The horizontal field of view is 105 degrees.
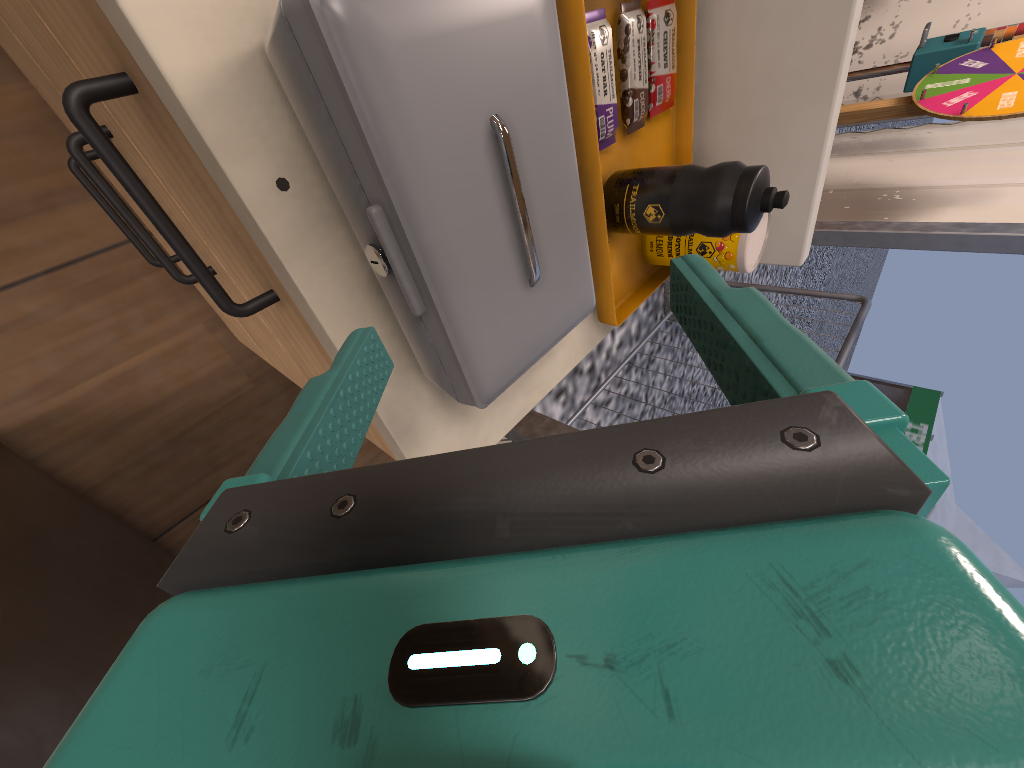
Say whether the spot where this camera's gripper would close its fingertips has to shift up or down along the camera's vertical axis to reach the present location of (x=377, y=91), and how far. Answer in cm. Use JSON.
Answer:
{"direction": "up", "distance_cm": 11.2}

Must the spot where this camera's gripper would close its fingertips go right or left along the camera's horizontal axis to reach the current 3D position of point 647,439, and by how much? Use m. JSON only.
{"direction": "right", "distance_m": 0.019}

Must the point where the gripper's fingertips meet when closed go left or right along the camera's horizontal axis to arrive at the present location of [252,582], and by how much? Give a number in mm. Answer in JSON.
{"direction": "left", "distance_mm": 43}

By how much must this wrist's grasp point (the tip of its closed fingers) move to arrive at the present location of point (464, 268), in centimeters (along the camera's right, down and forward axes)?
(-3.3, -4.8, 10.0)

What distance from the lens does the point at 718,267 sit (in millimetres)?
511

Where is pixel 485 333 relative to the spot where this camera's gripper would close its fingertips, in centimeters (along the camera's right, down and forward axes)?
(-2.1, -1.0, 12.8)

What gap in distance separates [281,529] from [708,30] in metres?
0.686

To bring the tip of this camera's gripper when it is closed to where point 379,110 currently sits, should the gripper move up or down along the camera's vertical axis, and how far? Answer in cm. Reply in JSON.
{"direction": "up", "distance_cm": 10.5}

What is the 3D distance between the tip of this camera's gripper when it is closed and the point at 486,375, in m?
0.144

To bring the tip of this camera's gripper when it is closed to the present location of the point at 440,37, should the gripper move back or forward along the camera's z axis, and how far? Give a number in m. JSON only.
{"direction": "forward", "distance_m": 0.049}

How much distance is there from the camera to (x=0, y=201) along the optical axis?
27.03 inches

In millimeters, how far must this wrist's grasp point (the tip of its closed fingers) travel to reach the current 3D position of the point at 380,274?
153

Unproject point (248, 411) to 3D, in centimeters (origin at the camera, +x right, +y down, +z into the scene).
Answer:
(-70.7, 7.4, 106.0)

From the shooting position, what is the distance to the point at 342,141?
205 mm

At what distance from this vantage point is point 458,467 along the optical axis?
0.067 m

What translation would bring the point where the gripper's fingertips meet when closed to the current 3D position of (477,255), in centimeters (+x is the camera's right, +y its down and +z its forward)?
(-2.5, -5.7, 10.4)

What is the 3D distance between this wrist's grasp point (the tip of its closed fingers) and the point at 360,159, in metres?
0.134

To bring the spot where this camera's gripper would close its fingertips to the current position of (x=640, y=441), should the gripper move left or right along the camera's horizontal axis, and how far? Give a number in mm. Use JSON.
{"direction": "right", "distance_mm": 18}

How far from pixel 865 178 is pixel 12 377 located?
3710 millimetres

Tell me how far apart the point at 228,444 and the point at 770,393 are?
126.7cm
